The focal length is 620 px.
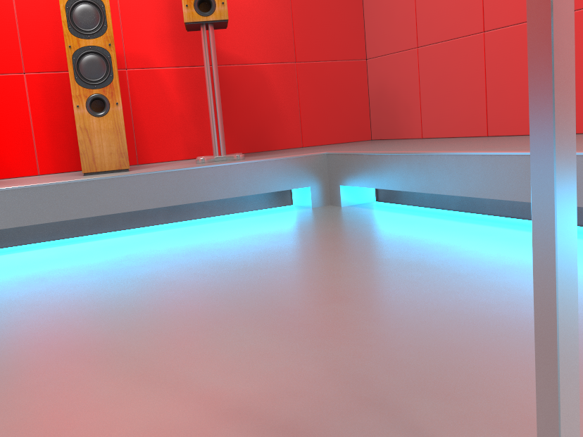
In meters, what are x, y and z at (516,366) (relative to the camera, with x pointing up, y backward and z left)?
(-0.23, -0.96, -0.34)

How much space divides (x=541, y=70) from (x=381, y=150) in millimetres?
2237

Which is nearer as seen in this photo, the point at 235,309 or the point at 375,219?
the point at 235,309

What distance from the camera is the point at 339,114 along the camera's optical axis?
3.86 metres

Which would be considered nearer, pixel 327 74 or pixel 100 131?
pixel 100 131

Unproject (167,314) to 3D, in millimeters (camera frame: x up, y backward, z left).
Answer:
(-215, -1383, 277)

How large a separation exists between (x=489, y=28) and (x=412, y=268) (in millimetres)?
1829

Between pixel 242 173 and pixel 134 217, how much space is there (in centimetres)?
52

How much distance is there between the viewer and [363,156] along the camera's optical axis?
8.72ft

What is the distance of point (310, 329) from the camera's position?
3.96 feet

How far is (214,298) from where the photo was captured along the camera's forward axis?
58.5 inches

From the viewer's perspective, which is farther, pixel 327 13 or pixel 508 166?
pixel 327 13

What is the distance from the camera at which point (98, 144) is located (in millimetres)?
2708

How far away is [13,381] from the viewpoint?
1.06 metres

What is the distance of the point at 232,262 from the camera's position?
1.88 metres

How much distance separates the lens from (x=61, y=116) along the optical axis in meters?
3.12

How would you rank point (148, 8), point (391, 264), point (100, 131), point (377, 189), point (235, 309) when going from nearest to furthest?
1. point (235, 309)
2. point (391, 264)
3. point (100, 131)
4. point (377, 189)
5. point (148, 8)

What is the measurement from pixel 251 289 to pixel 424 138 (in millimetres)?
2247

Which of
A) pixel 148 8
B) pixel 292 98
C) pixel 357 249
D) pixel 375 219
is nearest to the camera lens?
pixel 357 249

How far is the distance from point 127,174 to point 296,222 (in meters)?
0.71

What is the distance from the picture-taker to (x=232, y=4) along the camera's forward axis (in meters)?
3.47

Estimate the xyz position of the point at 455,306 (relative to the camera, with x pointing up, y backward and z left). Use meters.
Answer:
(-0.18, -1.28, -0.33)

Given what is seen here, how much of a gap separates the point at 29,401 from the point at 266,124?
9.21 feet
